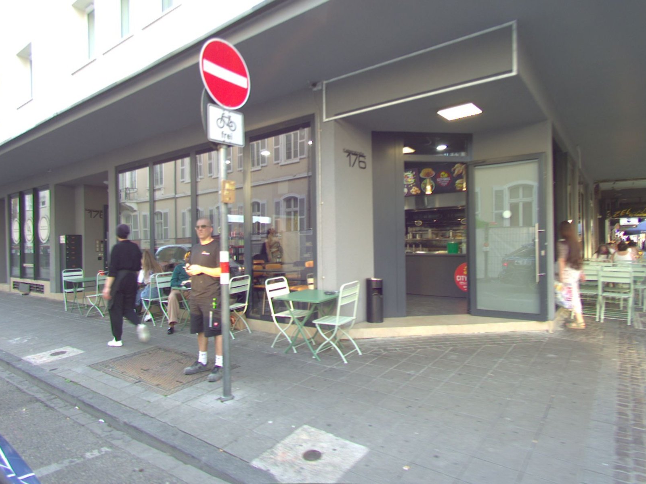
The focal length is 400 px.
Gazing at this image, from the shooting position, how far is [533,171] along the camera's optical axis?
5.84 metres

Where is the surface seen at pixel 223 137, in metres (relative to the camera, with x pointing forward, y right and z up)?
(3.49, -0.86, 0.89)

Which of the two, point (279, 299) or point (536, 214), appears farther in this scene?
point (279, 299)

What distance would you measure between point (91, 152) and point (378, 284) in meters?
7.43

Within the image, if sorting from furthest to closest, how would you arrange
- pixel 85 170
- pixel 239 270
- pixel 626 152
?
pixel 626 152 > pixel 85 170 > pixel 239 270

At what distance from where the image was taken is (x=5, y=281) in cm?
1402

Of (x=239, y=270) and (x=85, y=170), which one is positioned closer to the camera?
(x=239, y=270)

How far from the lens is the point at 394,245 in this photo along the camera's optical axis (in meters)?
6.14

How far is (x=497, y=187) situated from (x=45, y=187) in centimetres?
1152

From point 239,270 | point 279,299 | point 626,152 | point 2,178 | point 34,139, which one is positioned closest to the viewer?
point 239,270

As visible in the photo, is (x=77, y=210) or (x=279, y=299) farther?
(x=77, y=210)

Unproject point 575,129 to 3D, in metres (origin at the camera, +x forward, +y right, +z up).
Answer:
(8.25, 5.10, 2.20)

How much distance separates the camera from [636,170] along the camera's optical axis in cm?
1320

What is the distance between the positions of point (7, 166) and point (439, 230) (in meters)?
11.6

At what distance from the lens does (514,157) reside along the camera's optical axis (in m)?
5.90

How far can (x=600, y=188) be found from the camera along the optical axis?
50.1 feet

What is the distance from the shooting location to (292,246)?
14.1m

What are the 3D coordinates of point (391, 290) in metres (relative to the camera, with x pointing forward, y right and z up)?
(6.07, 1.03, -0.71)

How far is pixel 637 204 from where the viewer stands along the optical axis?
919 inches

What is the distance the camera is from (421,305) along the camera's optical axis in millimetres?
7091

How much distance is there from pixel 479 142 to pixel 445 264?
292 cm

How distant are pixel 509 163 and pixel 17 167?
11.9m

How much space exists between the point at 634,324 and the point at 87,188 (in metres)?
12.5
